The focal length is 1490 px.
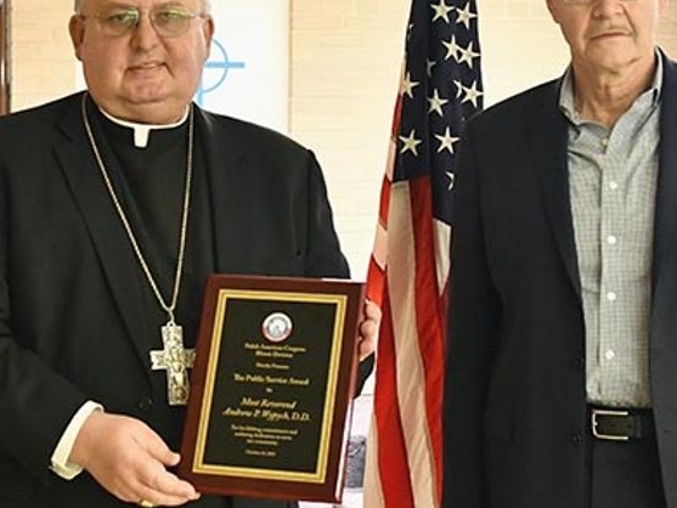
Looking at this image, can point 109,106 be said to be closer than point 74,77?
Yes

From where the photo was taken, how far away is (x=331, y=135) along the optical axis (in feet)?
24.5

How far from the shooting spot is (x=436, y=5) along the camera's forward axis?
3.27 meters

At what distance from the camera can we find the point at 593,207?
2.10m

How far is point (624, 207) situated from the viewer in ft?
6.82

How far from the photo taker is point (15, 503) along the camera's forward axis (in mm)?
1984

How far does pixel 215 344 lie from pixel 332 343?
0.49 feet

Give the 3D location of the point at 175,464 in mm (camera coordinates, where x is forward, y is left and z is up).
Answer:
(1859, 205, -266)

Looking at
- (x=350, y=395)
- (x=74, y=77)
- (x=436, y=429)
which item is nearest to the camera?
(x=350, y=395)

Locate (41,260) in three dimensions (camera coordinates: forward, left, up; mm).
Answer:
(1996, 402, -9)

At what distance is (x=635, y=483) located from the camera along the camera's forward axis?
80.1 inches

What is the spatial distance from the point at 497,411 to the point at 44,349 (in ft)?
2.14

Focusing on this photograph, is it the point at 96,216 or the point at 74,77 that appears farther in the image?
the point at 74,77

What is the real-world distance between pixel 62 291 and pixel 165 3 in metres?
0.41

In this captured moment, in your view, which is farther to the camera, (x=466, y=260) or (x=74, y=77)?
(x=74, y=77)

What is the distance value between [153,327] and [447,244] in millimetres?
1267

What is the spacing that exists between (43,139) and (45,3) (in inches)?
202

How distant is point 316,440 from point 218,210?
1.25 ft

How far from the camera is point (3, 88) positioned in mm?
7433

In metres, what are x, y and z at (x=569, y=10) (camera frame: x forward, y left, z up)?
(2.08, -0.32, 0.33)

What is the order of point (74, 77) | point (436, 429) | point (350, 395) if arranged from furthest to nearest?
point (74, 77) → point (436, 429) → point (350, 395)

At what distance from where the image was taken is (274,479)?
186 cm

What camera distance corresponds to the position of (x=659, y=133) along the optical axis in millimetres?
2079
